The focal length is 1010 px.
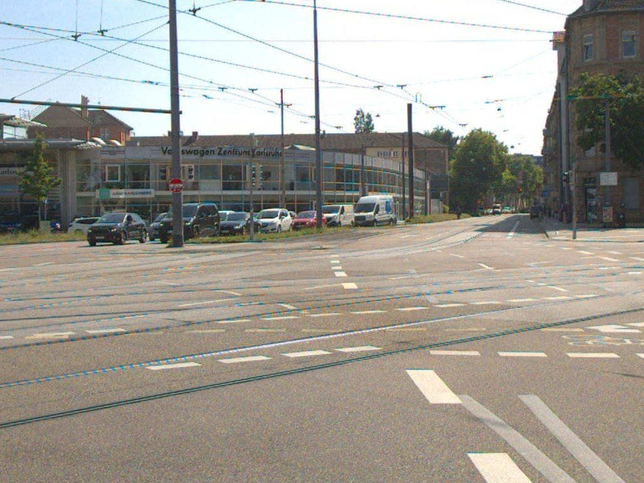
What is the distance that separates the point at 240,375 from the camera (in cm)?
895

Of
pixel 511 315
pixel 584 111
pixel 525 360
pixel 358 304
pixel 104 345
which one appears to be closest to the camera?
pixel 525 360

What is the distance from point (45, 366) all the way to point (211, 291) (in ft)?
28.8

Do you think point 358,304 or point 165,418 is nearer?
point 165,418

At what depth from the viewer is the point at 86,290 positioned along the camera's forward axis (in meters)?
19.4

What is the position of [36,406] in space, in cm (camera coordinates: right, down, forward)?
(-213, 118, 760)

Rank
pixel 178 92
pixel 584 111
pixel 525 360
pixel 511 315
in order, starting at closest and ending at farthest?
pixel 525 360
pixel 511 315
pixel 178 92
pixel 584 111

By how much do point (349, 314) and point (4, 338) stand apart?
460 centimetres

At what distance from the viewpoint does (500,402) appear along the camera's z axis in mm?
7693

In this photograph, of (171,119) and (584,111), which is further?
(584,111)

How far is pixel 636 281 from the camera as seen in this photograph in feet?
62.3

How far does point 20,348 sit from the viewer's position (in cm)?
1097

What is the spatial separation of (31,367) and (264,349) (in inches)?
93.5

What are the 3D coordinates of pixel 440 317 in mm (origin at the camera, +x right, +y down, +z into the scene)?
(1571, 959, 13439)

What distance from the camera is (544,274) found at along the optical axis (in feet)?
72.4

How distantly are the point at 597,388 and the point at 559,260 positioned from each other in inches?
748

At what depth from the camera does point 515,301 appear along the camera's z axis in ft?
50.6

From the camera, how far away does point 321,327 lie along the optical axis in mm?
12404

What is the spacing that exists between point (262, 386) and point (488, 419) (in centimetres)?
201

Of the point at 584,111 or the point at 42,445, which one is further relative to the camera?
the point at 584,111

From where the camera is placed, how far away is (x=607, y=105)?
68886 mm

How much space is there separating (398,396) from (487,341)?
318cm

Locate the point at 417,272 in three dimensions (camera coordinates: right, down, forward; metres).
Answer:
(2.19, 0.68, 23.26)
